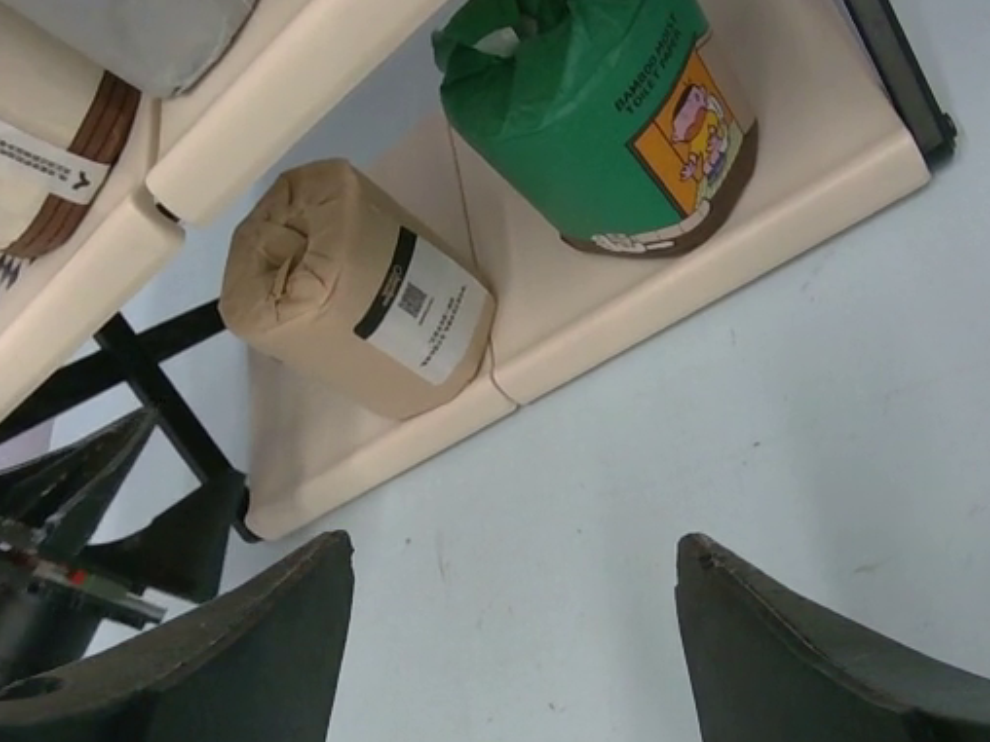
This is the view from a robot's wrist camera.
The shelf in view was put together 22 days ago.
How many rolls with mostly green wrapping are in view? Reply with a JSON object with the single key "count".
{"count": 1}
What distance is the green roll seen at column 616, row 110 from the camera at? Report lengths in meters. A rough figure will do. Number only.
0.29
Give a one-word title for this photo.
Shelves
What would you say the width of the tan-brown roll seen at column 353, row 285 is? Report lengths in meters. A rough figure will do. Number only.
0.10
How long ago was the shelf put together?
The shelf was put together 22 days ago.
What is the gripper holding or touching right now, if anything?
The gripper isn't holding or touching anything.
